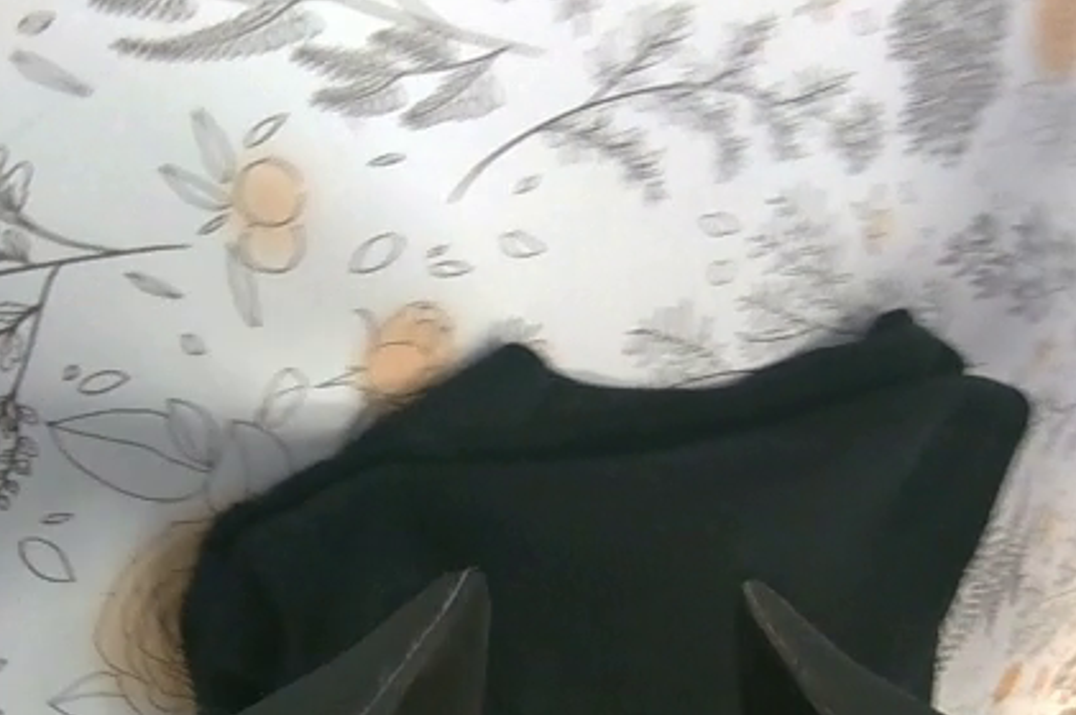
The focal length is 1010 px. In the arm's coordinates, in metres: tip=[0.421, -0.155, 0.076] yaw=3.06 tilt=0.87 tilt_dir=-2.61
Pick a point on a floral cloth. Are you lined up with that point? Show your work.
Floral cloth: at (203, 149)
Going straight down, the gripper lands at: (407, 494)
Offset right in the image ≈ -0.026 m
Offset up in the image ≈ 0.062 m
Image right, in the arm's axes = (cos(yaw), sin(yaw)) = (cos(3.06), sin(3.06)) = (-0.997, 0.082)
Image up, in the arm's axes = (-sin(yaw), cos(yaw)) = (-0.082, -0.997)
Move = offset right × image right + offset up × image up = -0.026 × (-0.997, 0.082) + 0.062 × (-0.082, -0.997) = (0.021, -0.064) m
Target = tip + move = (0.421, -0.155) + (0.021, -0.064) = (0.442, -0.219) m
Length of the move = √(0.021² + (-0.064)²) = 0.067 m
Lined up (within 0.02 m)? 0.067 ≥ 0.02, so no
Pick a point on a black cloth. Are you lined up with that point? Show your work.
Black cloth: at (839, 476)
Going straight down, the gripper lands at: (407, 494)
Offset right in the image ≈ 0.123 m
Offset up in the image ≈ -0.029 m
Image right, in the arm's axes = (cos(yaw), sin(yaw)) = (cos(3.06), sin(3.06)) = (-0.997, 0.082)
Image up, in the arm's axes = (-sin(yaw), cos(yaw)) = (-0.082, -0.997)
Move = offset right × image right + offset up × image up = 0.123 × (-0.997, 0.082) + (-0.029) × (-0.082, -0.997) = (-0.120, 0.039) m
Target = tip + move = (0.421, -0.155) + (-0.120, 0.039) = (0.301, -0.116) m
Length of the move = √((-0.120)² + 0.039²) = 0.126 m
Lined up (within 0.02 m)? 0.126 ≥ 0.02, so no
